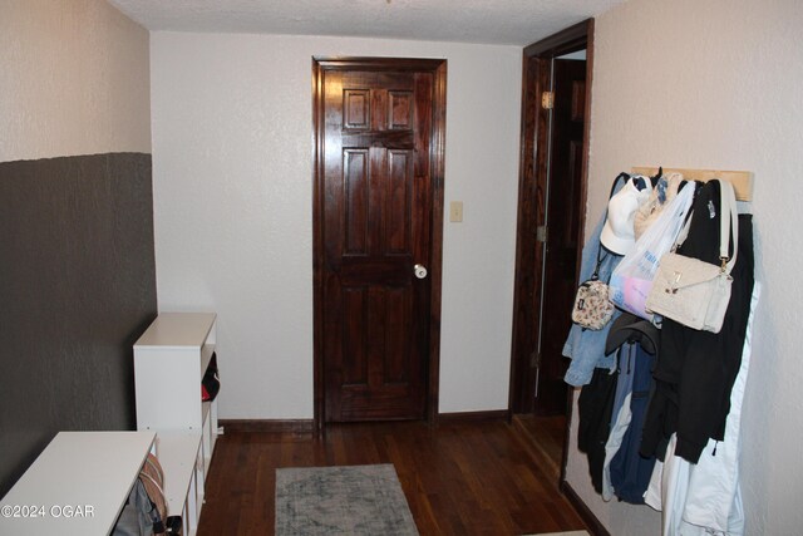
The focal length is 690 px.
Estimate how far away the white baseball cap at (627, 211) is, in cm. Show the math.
Opposite edges: (637, 175), (611, 252)
Physical size ~ 27.7 cm
Size in the image = sqrt((637 - 611)**2 + (252 - 175)**2) = 81 px
Depth = focal length * physical size / size in the image = 690 * 27.7 / 81 = 236.0 cm
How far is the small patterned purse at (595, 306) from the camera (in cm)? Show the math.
Opposite edges: (594, 276), (594, 331)
Physical size ~ 19.1 cm
Size in the image = 331 - 276 = 55 px
Depth = focal length * physical size / size in the image = 690 * 19.1 / 55 = 239.6 cm
